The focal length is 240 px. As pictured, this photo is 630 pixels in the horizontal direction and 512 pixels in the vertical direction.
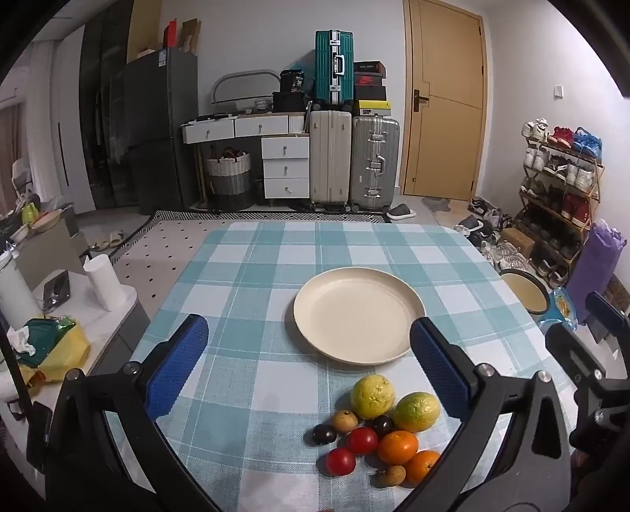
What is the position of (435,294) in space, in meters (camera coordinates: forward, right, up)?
(0.396, 0.233, -0.088)

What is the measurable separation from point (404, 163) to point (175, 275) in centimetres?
215.0

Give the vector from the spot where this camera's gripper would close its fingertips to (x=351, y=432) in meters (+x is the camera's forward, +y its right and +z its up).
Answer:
(0.060, 0.043, -0.155)

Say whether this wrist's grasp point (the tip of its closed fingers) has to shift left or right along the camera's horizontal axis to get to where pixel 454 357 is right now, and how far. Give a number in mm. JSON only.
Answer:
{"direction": "right", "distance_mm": 55}

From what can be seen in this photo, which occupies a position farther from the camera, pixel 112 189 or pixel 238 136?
pixel 112 189

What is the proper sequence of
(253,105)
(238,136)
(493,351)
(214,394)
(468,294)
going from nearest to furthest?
1. (214,394)
2. (493,351)
3. (468,294)
4. (238,136)
5. (253,105)

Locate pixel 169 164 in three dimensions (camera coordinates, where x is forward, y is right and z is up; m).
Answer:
(1.650, -1.129, 0.669)

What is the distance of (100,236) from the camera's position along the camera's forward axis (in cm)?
152.7

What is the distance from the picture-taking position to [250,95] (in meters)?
1.776

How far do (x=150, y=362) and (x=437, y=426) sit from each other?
294 mm

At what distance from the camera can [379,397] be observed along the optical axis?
0.203 m

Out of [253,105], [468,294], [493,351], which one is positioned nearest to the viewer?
[493,351]

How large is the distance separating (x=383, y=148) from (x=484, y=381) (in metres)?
1.768

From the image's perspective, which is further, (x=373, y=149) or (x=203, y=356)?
(x=373, y=149)

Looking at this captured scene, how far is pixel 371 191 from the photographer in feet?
5.742

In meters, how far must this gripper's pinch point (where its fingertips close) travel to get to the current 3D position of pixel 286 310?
0.255

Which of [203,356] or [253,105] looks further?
[253,105]

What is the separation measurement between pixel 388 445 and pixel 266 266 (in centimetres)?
38.4

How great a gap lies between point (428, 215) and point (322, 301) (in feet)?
5.864

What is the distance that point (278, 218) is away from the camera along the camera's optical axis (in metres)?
1.763

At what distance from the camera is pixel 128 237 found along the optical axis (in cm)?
151.8

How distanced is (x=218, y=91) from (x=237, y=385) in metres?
2.280

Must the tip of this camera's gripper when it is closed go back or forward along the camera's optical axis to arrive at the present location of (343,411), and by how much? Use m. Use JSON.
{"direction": "forward", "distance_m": 0.076}

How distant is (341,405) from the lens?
0.773 feet

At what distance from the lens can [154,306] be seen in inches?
37.62

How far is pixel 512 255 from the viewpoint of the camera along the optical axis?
1.111 metres

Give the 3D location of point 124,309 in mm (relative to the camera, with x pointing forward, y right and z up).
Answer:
(448, -449, -153)
